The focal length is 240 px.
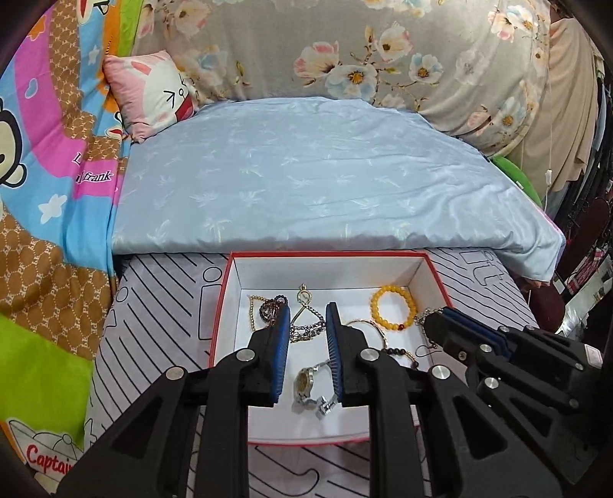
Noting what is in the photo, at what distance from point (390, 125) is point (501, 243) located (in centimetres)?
59.5

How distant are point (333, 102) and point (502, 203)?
2.375ft

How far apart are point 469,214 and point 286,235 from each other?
1.226 ft

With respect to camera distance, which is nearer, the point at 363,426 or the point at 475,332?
the point at 475,332

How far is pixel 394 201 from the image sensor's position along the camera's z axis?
1.251 ft

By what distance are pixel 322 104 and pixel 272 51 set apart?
301 millimetres

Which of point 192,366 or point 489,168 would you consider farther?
point 489,168

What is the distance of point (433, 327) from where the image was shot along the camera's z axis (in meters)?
0.123

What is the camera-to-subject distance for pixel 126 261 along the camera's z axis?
29.0cm

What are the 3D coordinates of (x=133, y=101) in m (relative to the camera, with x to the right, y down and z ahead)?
(-0.532, -0.451, 0.466)

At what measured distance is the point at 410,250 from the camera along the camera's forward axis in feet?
1.142

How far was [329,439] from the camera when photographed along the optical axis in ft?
0.537

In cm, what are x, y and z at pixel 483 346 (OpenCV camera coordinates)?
(8.7, 4.8, 8.5)

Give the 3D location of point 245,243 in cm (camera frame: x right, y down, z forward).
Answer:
(-7.9, -0.6, 29.5)

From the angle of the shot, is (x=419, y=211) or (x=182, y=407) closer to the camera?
(x=182, y=407)

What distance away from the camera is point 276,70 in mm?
737

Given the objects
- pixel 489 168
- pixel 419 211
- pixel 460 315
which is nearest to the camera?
pixel 460 315

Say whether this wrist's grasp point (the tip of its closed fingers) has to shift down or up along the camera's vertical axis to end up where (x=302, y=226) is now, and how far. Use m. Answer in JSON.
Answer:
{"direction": "up", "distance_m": 0.064}

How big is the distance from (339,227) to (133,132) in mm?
696

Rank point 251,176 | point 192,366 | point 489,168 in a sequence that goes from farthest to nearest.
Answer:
point 489,168
point 251,176
point 192,366

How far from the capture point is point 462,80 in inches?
26.57

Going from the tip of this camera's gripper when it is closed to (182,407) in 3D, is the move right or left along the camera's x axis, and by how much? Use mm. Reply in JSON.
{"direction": "left", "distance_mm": 38}

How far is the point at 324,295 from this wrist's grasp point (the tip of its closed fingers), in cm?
15.5

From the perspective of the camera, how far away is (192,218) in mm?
310

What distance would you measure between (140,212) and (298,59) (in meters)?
0.822

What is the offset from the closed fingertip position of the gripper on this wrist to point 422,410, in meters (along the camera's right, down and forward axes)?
(0.039, 0.020, -0.072)

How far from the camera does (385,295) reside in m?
0.286
